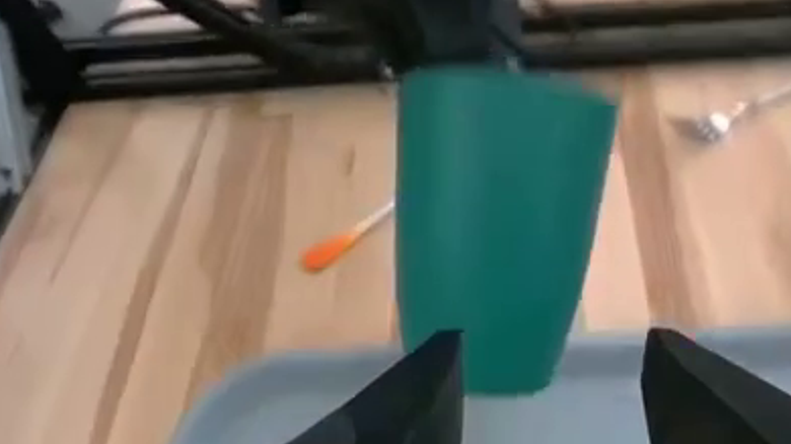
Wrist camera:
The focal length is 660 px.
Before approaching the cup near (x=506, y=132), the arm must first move 0.7 cm to the left and 1.9 cm up.
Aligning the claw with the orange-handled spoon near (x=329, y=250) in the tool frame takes 13.2 cm to the left and 11.8 cm down.
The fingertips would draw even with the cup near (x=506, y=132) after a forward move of 9.6 cm.
